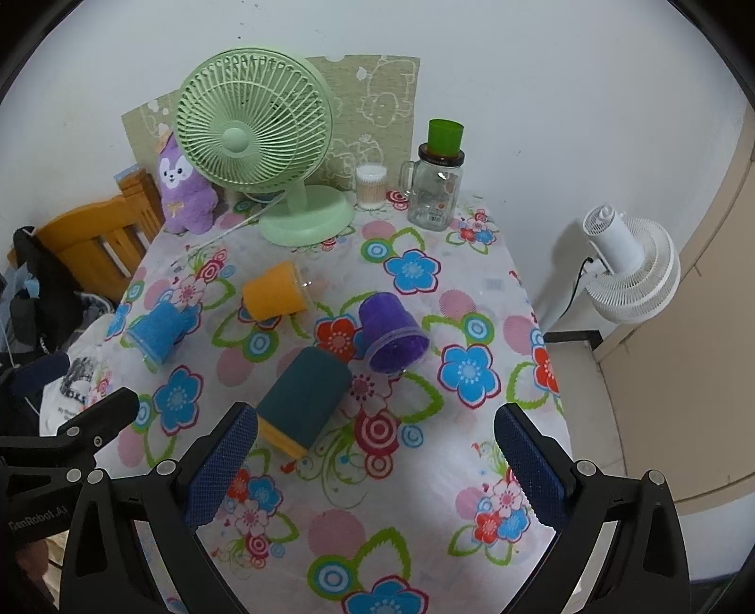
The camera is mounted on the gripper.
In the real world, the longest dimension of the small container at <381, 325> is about 9.0 centimetres.
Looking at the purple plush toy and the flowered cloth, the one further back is the purple plush toy.
